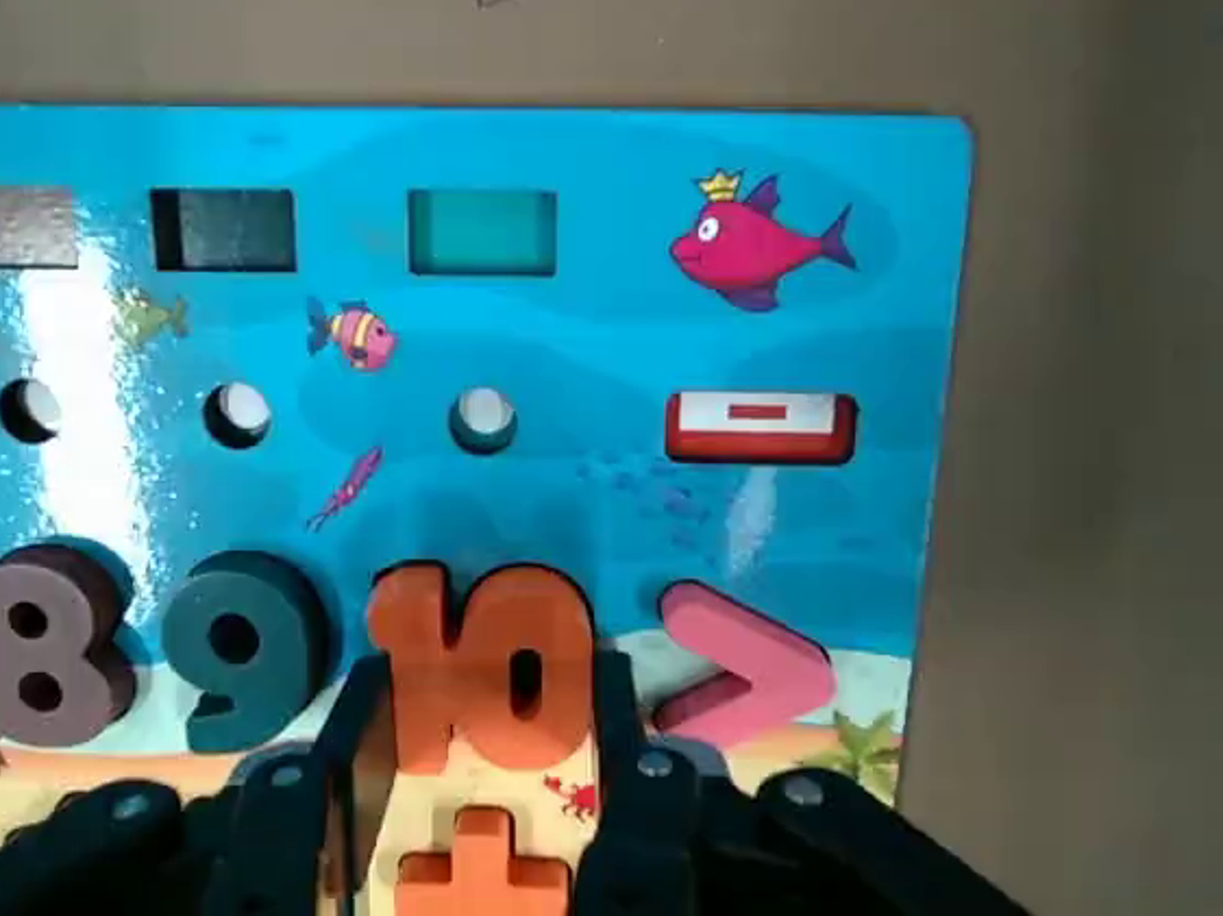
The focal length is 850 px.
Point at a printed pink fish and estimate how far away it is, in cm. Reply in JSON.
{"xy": [355, 329], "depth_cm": 14.8}
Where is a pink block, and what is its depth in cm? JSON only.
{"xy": [775, 677], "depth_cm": 15.2}
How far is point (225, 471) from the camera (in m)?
0.155
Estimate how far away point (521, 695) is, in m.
0.156
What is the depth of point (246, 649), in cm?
15.7
